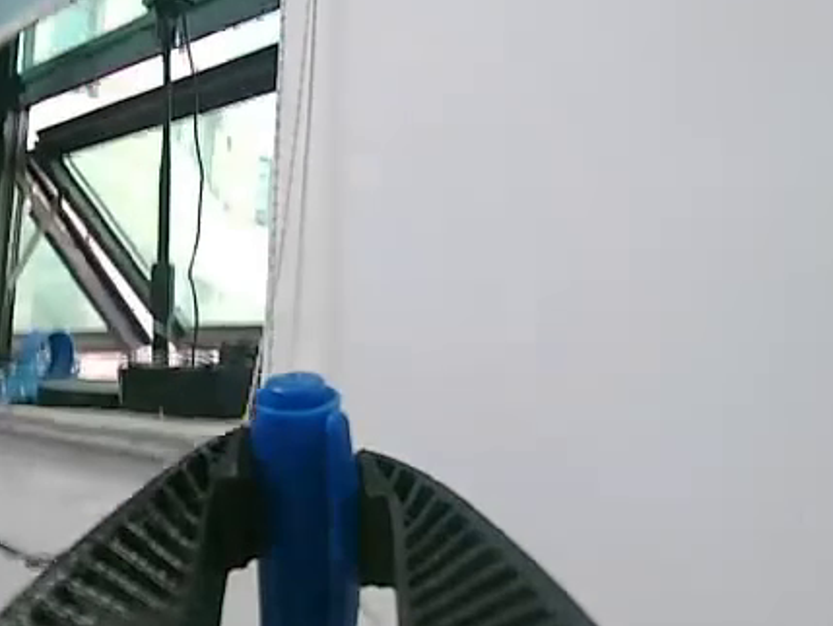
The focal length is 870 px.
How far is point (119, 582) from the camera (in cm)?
9.2
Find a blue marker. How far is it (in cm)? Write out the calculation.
Location: (299, 430)
Opposite edges: (261, 561), (356, 556)
Size in the image = √((356 - 261)² + (561 - 556)²) = 95 px
Real size ≈ 1.3 cm
Depth = focal length × real size / size in the image = 870 × 1.3 / 95 = 11.9 cm
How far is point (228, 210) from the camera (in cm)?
113.1
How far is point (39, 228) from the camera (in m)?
1.502
